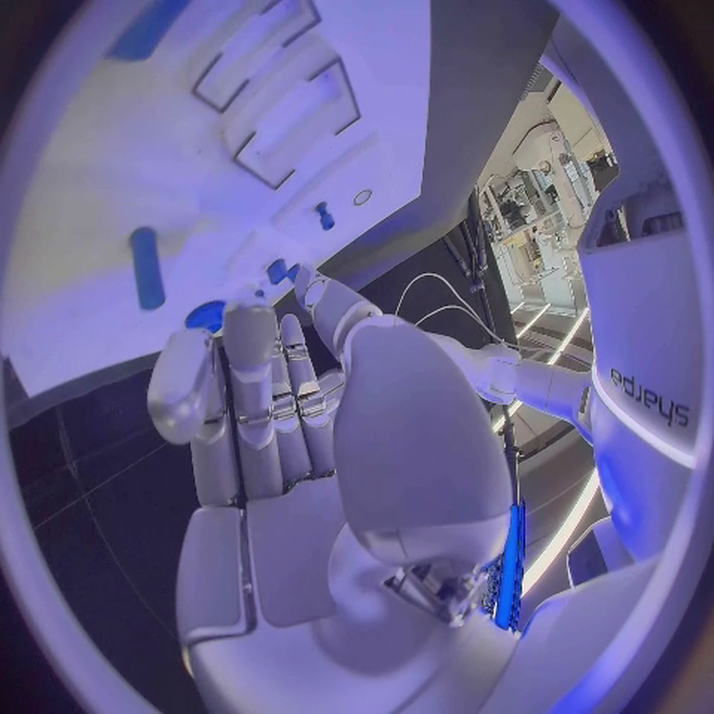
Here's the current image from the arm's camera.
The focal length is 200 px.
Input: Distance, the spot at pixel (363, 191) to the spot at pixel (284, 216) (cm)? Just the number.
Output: 8.6
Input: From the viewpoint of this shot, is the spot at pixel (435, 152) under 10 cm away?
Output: nope
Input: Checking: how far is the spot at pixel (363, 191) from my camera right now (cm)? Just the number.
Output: 18.4
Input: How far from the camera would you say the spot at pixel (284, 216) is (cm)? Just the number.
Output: 16.1
